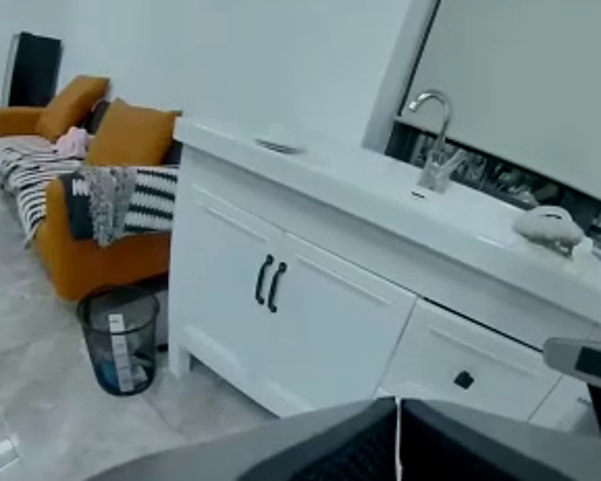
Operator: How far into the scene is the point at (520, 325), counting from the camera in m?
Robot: 0.415
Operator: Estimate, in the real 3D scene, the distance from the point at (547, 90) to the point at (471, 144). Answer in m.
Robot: 0.326
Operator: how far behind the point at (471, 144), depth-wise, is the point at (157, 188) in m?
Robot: 0.148
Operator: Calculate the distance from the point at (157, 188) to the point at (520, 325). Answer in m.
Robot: 1.137
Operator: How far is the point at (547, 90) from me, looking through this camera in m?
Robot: 0.758
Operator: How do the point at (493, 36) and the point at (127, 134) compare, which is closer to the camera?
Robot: point at (493, 36)
